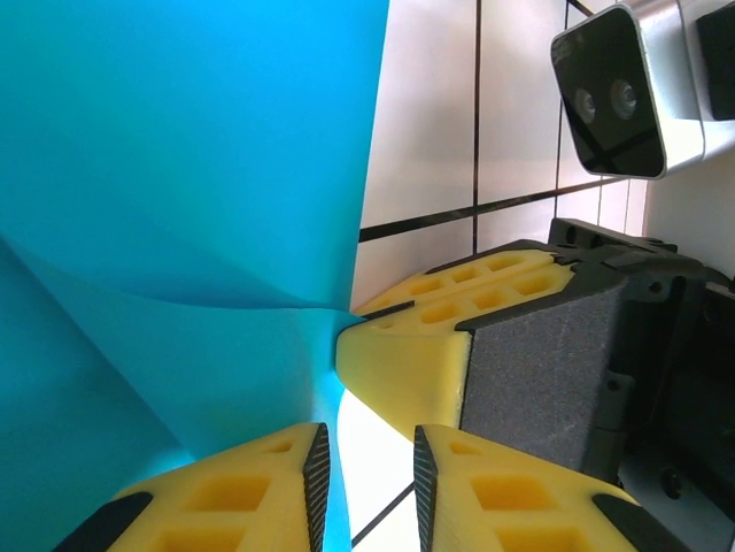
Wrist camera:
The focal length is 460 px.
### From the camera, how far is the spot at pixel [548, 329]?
The spot at pixel [548, 329] sits about 10.0 cm away.

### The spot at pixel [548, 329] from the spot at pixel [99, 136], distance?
About 9.6 cm apart.

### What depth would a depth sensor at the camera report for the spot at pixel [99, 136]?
It's 7.7 cm away.

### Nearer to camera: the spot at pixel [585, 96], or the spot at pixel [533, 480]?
That's the spot at pixel [533, 480].

